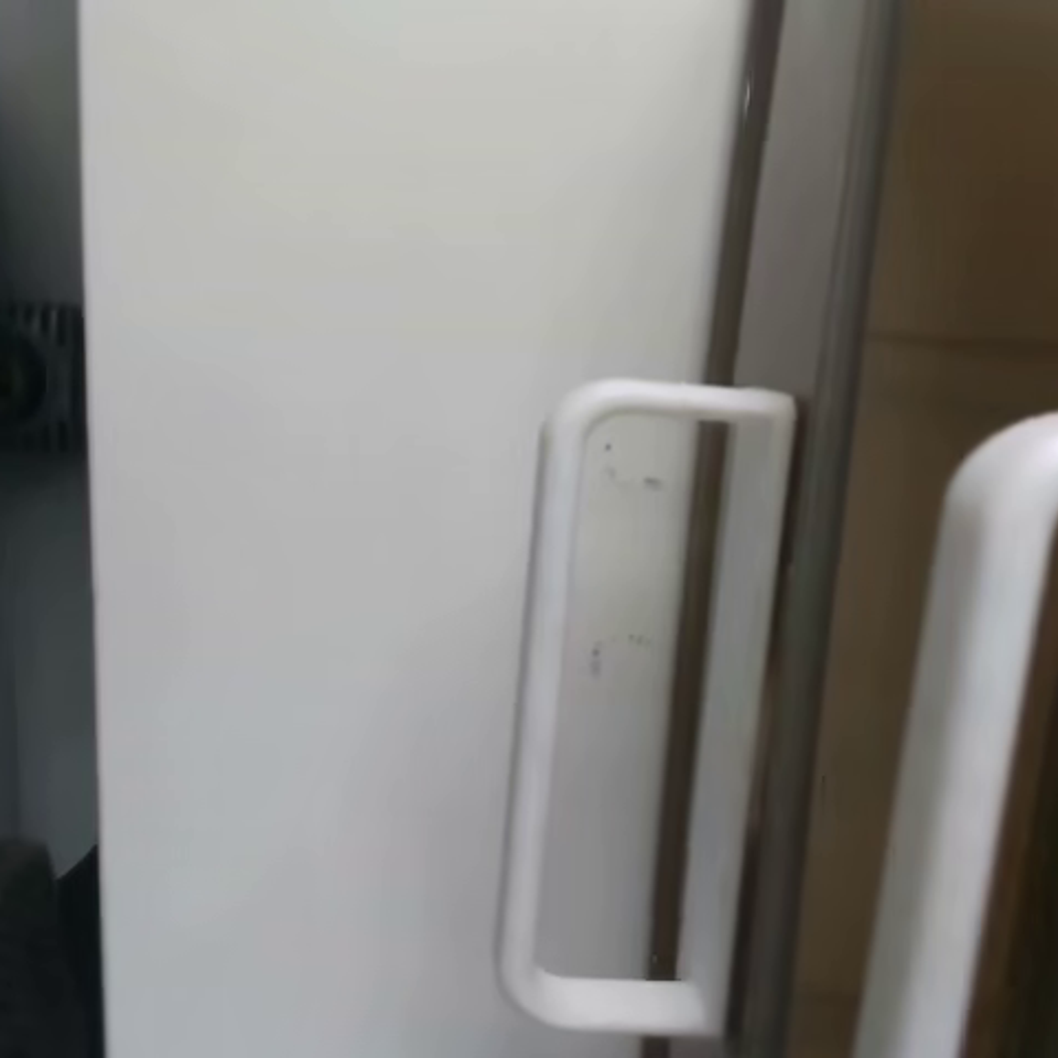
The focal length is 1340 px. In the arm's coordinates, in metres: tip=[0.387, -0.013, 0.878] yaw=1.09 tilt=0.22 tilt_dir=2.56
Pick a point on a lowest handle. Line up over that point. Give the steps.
Lowest handle: pixel (633, 706)
Where the gripper would land: (515, 545)
Gap right in the picture ≈ 0.024 m
Gap up in the picture ≈ -0.034 m
Picture right, in the arm's axes = (cos(yaw), sin(yaw)) = (cos(1.09), sin(1.09)) = (0.462, 0.887)
Picture up, in the arm's axes = (-sin(yaw), cos(yaw)) = (-0.887, 0.462)
Move = gap right × picture right + gap up × picture up = 0.024 × (0.462, 0.887) + (-0.034) × (-0.887, 0.462) = (0.041, 0.006) m
New position = tip + move = (0.387, -0.013) + (0.041, 0.006) = (0.428, -0.007) m
Distance to move = √(0.041² + 0.006²) = 0.041 m
Lined up before moving (within 0.02 m)? 0.041 ≥ 0.02, so no
